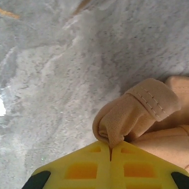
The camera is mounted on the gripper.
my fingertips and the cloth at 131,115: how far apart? I estimate 21 mm.
